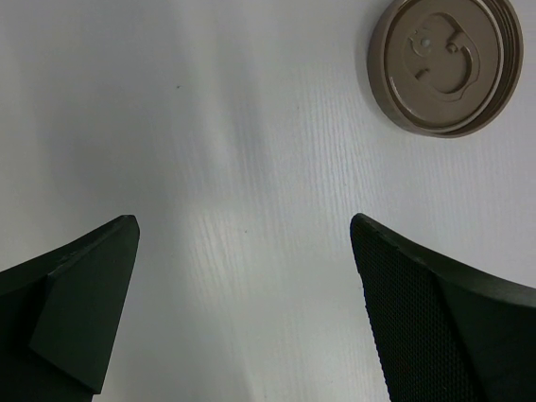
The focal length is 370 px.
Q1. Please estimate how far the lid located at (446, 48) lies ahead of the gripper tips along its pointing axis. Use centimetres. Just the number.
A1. 17.0

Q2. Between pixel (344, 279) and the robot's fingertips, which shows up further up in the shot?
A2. the robot's fingertips

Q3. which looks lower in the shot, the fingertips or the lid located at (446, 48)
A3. the fingertips

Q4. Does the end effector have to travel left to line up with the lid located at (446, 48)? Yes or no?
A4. no

